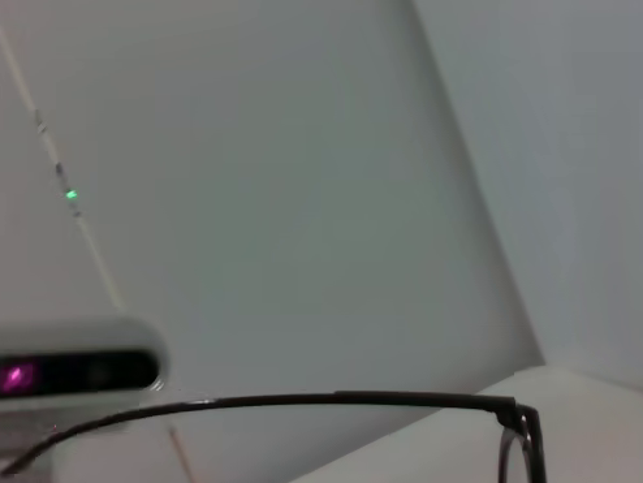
Question: what is distance of point x=41, y=163 to the camera
1: 104 centimetres
2: 66 centimetres
Answer: 2

Question: how far is point x=404, y=192 from point x=146, y=156 in real life
1: 6 centimetres
2: 25 centimetres
3: 13 centimetres
4: 51 centimetres
Answer: 2

Question: Point x=617, y=352 — depth?
1: 107 centimetres
2: 46 centimetres
3: 70 centimetres
Answer: 3

Question: Taking point x=55, y=47 as the reference, how far behind it is point x=404, y=192 in depth?
1: 12 centimetres
2: 8 centimetres
3: 19 centimetres
Answer: 1

Question: what depth is point x=146, y=156 at
1: 34 centimetres
2: 69 centimetres
Answer: 2

Question: depth from camera for point x=73, y=254
1: 67 centimetres
2: 31 centimetres
Answer: 1

Question: Give an estimate of the distance between point x=617, y=352 and point x=198, y=5.
1: 48 centimetres
2: 75 centimetres
Answer: 1

Question: Would you say point x=198, y=5 lies more than 28 centimetres from where the camera is?
1: Yes
2: No
Answer: 1

